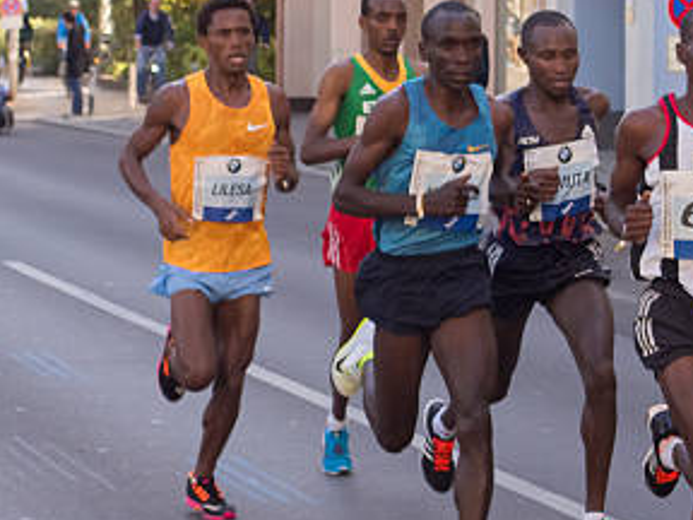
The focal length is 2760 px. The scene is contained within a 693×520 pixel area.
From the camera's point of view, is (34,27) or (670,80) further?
(34,27)

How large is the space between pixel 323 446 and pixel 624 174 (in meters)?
3.46

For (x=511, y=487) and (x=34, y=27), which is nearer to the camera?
(x=511, y=487)

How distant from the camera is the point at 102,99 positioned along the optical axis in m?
53.2

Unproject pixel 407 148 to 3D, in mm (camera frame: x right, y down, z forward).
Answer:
(175, -320, 7897)

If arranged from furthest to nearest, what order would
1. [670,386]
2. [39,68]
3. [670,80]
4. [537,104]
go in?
[39,68], [670,80], [537,104], [670,386]

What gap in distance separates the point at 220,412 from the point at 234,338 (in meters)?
0.26

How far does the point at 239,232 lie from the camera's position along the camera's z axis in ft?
30.4

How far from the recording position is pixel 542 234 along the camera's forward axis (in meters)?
8.55

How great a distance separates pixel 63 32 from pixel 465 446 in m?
41.5

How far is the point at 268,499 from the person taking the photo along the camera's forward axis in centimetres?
965

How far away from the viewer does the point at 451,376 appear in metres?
7.83

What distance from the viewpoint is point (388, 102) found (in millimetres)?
7929

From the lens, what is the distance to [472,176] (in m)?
7.93

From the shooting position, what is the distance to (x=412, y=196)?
788 centimetres

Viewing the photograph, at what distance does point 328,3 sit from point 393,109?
40639 millimetres

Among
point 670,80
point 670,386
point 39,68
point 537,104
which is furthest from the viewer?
point 39,68

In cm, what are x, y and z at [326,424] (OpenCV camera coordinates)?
(-8, 65, 1097)

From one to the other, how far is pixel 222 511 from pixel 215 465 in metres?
0.41

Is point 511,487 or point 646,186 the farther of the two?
point 511,487

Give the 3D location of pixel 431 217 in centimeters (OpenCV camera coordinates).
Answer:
(24, -12, 790)

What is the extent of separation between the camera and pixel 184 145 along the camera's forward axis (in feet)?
30.2

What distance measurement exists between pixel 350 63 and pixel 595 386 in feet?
6.46
